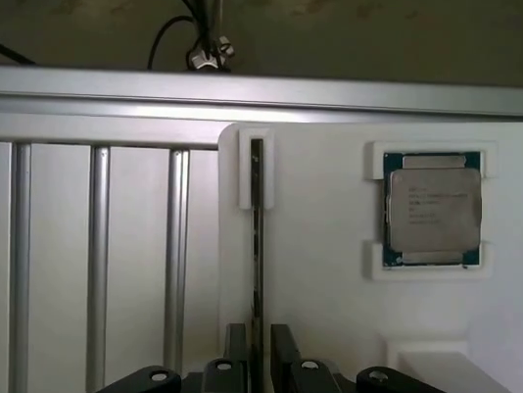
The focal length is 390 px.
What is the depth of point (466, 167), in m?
0.173
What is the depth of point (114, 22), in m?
1.056
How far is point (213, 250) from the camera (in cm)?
19.5
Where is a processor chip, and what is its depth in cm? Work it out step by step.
Pixel: (432, 189)
Edge pixels: (432, 153), (432, 264)
Apparent size = 264 - 153 = 111 px
Actual size ~ 5.1 cm
Distance from the camera = focal length * actual size / apparent size = 390 * 5.1 / 111 = 17.9 cm
